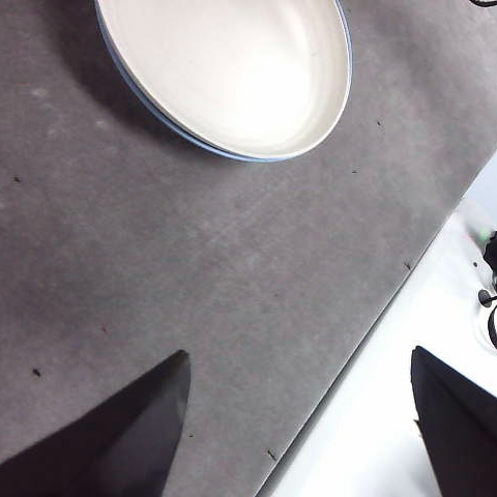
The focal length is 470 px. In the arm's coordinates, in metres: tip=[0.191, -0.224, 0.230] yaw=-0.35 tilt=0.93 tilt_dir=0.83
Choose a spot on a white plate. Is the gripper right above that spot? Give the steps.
White plate: pixel (232, 61)
Spot straight below the gripper: (147, 437)
Gap right in the image: about 0.019 m
Gap up in the image: about 0.294 m
Image right, in the arm's axes = (cos(yaw), sin(yaw)) = (cos(-0.35), sin(-0.35)) = (0.939, -0.343)
Image up, in the arm's axes = (-sin(yaw), cos(yaw)) = (0.343, 0.939)
Move = gap right * image right + gap up * image up = 0.019 * (0.939, -0.343) + 0.294 * (0.343, 0.939) = (0.119, 0.270) m
New position = tip + move = (0.191, -0.224) + (0.119, 0.270) = (0.310, 0.046) m
Distance to move = sqrt(0.119^2 + 0.270^2) = 0.295 m
Lined up (within 0.02 m)? 0.295 >= 0.02, so no
